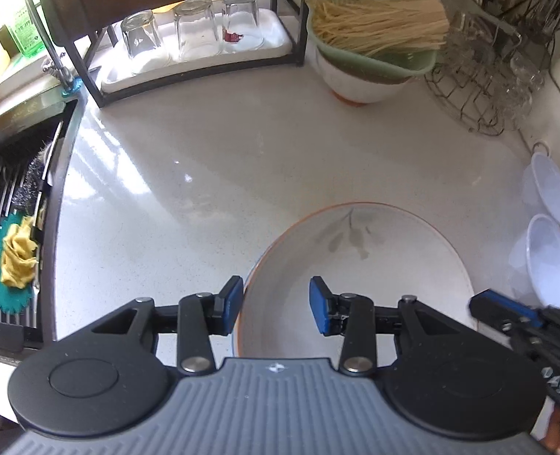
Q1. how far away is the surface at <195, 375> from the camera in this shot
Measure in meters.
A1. Its depth is about 0.057 meters.

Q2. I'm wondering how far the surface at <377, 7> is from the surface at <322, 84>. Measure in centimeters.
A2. Around 13.6 centimeters, point to point.

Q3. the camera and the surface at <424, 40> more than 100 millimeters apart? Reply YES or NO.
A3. YES

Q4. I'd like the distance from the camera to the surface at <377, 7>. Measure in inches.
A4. Estimated at 8.2 inches.

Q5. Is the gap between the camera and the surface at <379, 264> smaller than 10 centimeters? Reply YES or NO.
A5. NO

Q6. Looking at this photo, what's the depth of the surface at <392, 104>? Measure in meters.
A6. About 0.322 meters from the camera.

